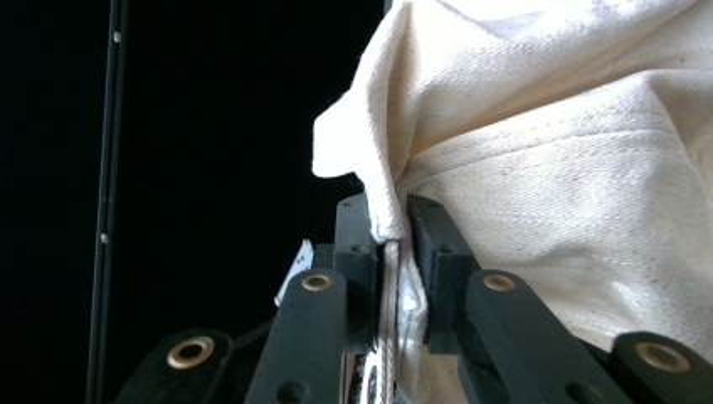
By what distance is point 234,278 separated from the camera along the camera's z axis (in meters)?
1.237

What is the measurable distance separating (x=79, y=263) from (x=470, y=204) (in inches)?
46.19

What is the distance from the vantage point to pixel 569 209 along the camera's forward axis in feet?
0.466

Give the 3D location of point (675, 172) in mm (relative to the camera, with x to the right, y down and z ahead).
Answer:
(118, -11, 134)

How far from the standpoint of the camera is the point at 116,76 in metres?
0.957

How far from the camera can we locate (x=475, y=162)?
0.145m

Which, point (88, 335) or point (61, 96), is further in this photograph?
point (88, 335)

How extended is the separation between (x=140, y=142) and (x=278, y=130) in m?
0.411

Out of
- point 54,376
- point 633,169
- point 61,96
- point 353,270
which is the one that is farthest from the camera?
point 54,376

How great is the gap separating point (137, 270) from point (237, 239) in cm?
30.1

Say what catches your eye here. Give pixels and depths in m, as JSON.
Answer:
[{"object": "cream fabric", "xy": [555, 152], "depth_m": 0.144}]

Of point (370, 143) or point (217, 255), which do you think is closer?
point (370, 143)

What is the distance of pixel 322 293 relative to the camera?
2.81 inches

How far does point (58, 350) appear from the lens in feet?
3.293

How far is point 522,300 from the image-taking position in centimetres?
6.7

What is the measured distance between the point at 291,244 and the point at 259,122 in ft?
1.463

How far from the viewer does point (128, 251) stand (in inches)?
41.27

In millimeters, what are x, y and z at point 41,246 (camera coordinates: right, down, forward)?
(-816, 117, 940)
